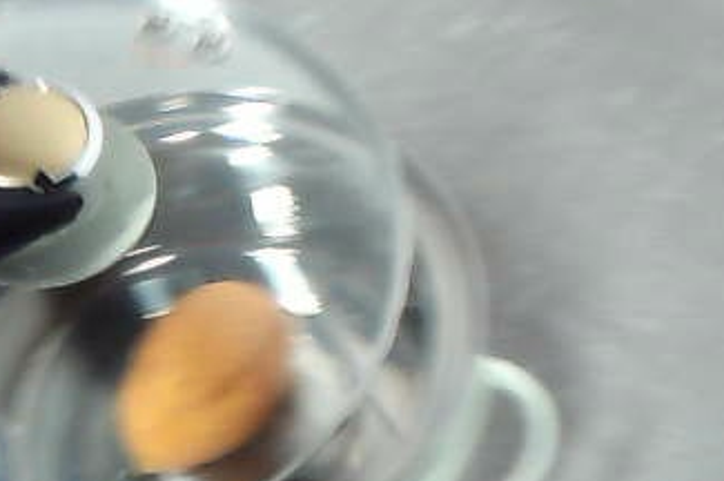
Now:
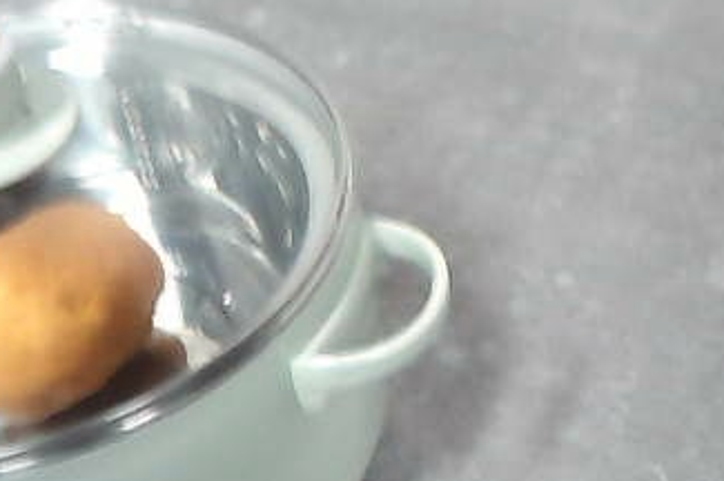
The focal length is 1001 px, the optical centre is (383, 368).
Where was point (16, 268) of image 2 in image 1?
[178, 364]
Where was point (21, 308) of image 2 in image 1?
[184, 400]
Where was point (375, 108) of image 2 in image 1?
[489, 97]
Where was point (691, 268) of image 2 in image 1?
out of view
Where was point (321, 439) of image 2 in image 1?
out of view
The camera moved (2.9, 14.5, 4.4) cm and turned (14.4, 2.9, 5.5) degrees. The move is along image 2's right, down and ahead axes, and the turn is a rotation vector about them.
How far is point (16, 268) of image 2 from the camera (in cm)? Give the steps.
Same point in image 1: (178, 364)
Lens distortion: small
Without the rotation = (178, 364) rotated by (-14.4, -2.9, -5.5) degrees = (130, 645)
Disparity in y = 645 - 268 = 377 px
Pixels from centre = 645 - 368 = 277 px
Depth = (focal length * move down - pixels from centre * move ahead) / disparity = (1001 * 14.5 - 277 * 4.4) / 377 = (14514.5 - 1218.8) / 377 = 13295.7 / 377 = 35.3 cm
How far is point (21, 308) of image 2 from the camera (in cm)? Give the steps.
Same point in image 1: (184, 400)
Lens distortion: small
Without the rotation = (184, 400) rotated by (-14.4, -2.9, -5.5) degrees = (137, 684)
Disparity in y = 684 - 308 = 376 px
Pixels from centre = 684 - 368 = 316 px
Depth = (focal length * move down - pixels from centre * move ahead) / disparity = (1001 * 14.5 - 316 * 4.4) / 376 = (14514.5 - 1390.4) / 376 = 13124.1 / 376 = 34.9 cm
